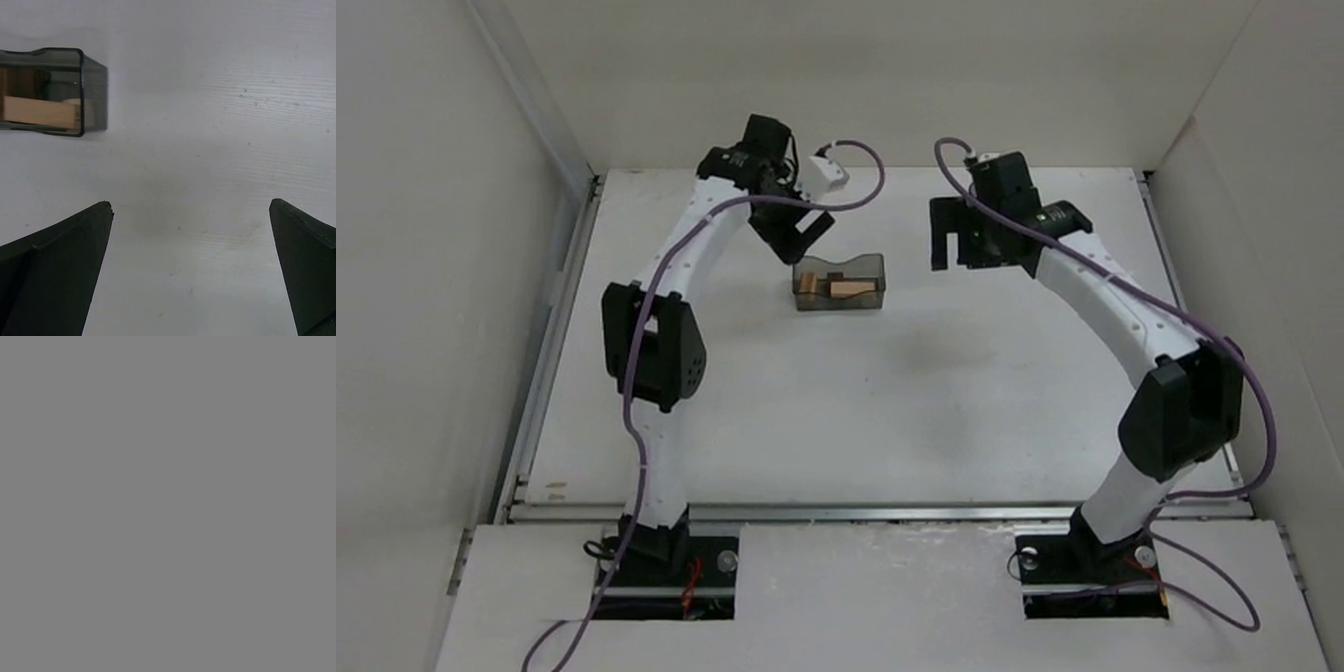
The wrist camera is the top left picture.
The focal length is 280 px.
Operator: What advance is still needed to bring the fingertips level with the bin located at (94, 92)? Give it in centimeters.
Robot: 17.3 centimetres
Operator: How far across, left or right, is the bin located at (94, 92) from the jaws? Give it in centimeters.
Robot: left: 10.7 centimetres
